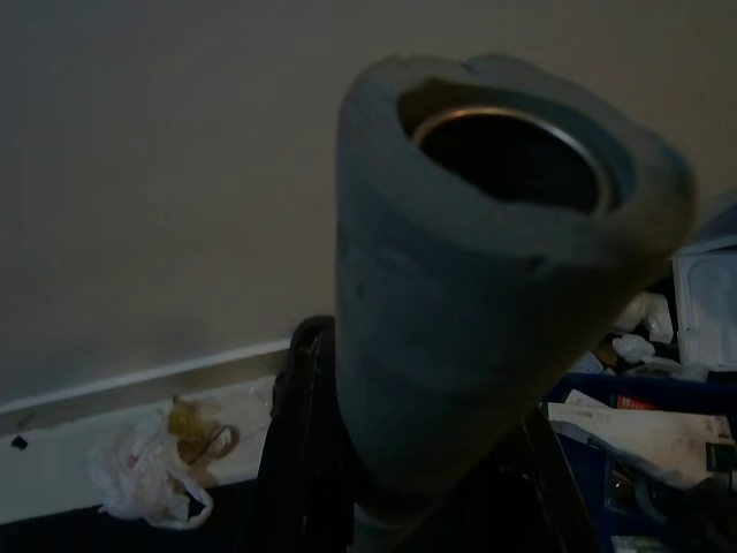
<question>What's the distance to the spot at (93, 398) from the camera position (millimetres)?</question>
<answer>about 688 mm</answer>
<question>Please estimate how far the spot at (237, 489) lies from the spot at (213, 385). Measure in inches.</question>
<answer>about 6.1 in</answer>
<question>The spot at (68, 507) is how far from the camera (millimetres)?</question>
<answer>about 659 mm</answer>
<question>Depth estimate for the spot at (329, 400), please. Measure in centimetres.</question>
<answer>about 7.0 cm</answer>
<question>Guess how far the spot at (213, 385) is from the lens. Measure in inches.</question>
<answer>about 27.9 in</answer>
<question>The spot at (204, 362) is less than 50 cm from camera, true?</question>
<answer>no</answer>
